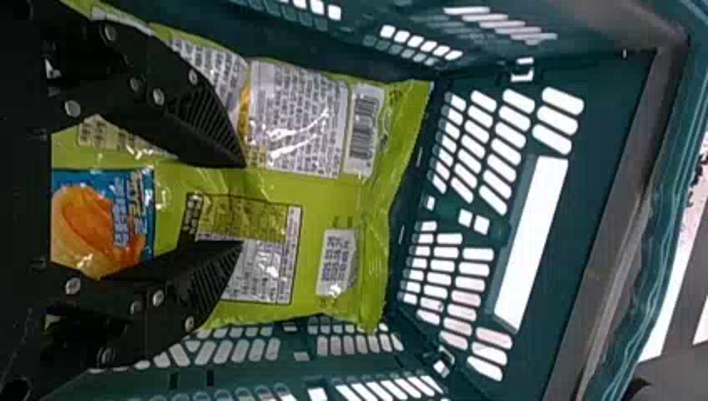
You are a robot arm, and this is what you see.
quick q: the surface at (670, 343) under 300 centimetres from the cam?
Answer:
yes
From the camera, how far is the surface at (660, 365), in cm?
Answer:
approximately 214.3 centimetres
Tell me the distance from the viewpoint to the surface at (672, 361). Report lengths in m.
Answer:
approximately 2.188 metres
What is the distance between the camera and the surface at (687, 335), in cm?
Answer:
approximately 218.3 centimetres
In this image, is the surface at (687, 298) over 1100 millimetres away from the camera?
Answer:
yes
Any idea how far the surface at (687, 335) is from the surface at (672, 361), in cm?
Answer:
approximately 18.6 centimetres
